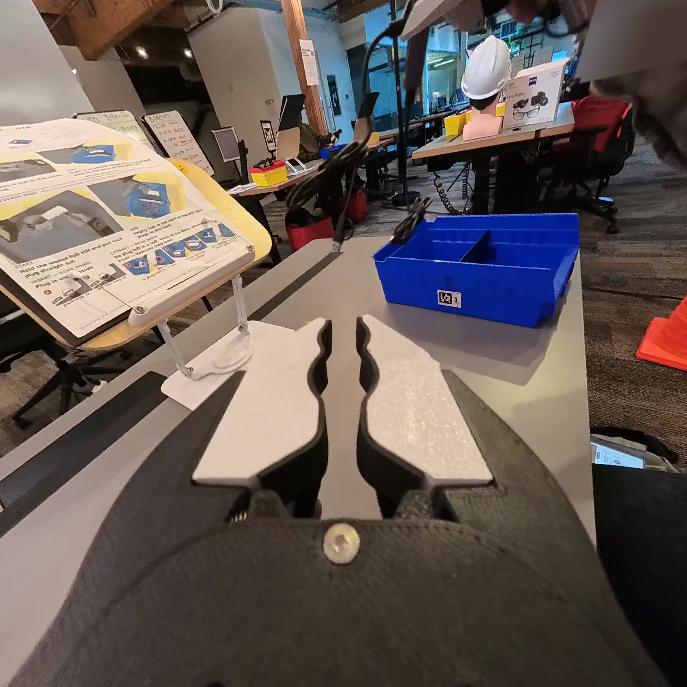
Find the depth of the counter seen at (483,357). (Unit: cm) Its depth is about 41.3 centimeters.
What's the camera depth reading for the spot at pixel (292,112) (cm)? I'd estimate 239.7 centimeters.
Hey, which is nearer the camera, the spot at pixel (477,347) or the spot at pixel (43,37)? Pretty sure it's the spot at pixel (477,347).
Find the distance between the blue bin seen at (480,274) and the camera. (Unit: cm) Roughly 42.7 centimeters.
Of the spot at pixel (80,9) and the spot at pixel (617,414), which has the smaller depth? It looks like the spot at pixel (617,414) is nearer.
Tell me the depth offset from the spot at pixel (156,288) to the spot at pixel (478,321). (Unit: cm) Around 9.2 centimeters deeper.
